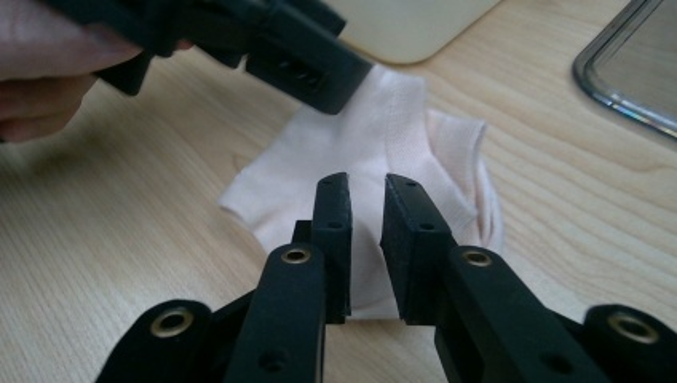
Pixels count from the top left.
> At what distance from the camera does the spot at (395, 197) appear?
8.6 cm
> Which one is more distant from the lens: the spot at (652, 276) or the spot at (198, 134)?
the spot at (198, 134)
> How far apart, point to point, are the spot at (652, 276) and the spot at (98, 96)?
27.5 cm
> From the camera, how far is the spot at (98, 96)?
19.5 cm
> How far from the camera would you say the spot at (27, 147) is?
17.7 cm
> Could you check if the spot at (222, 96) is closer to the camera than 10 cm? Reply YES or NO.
NO
